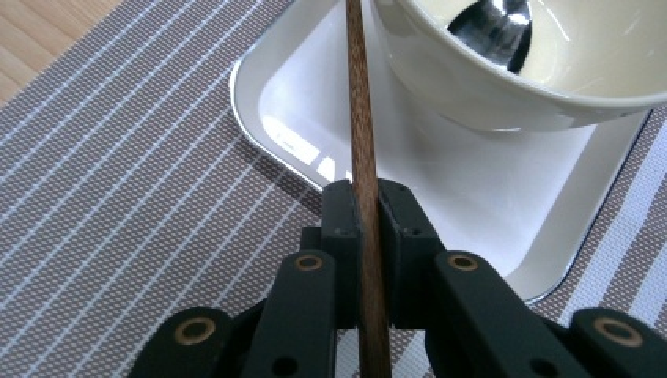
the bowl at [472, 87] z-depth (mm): 99
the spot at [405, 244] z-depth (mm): 75
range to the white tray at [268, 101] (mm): 153
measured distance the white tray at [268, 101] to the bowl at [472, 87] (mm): 88
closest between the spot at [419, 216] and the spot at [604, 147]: spot at [419, 216]
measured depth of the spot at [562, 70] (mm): 149
